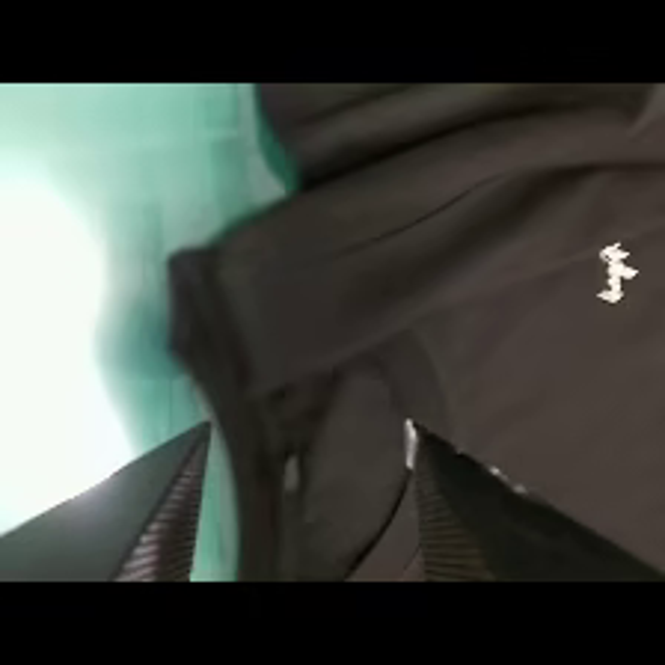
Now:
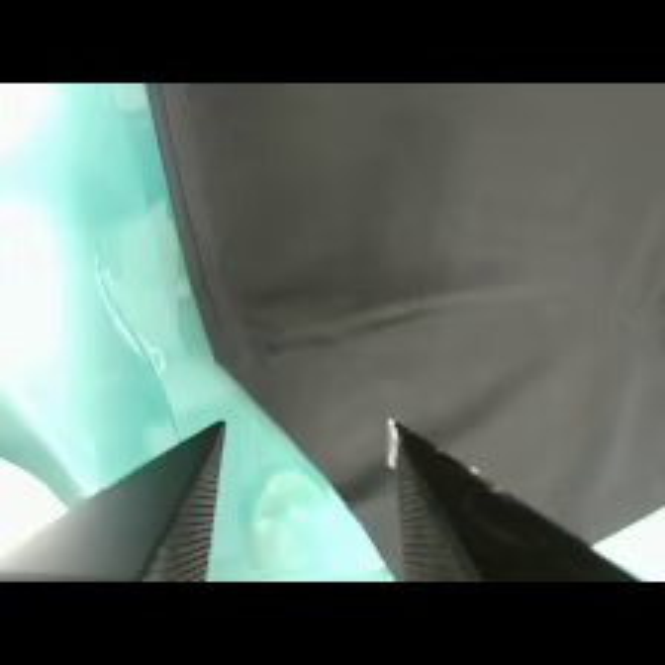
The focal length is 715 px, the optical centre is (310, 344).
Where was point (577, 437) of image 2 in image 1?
out of view
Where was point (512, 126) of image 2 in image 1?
out of view
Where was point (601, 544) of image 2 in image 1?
out of view
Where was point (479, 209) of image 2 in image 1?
out of view
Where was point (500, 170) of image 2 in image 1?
out of view
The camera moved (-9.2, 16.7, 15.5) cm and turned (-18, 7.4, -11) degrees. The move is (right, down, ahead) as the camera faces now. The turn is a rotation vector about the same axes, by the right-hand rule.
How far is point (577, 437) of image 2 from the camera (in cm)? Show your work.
Match in image 1: out of view, so can't triangulate
Depth by eye: about 35.5 cm
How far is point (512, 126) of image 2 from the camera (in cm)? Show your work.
Match in image 1: out of view, so can't triangulate
Depth by eye: about 27.4 cm
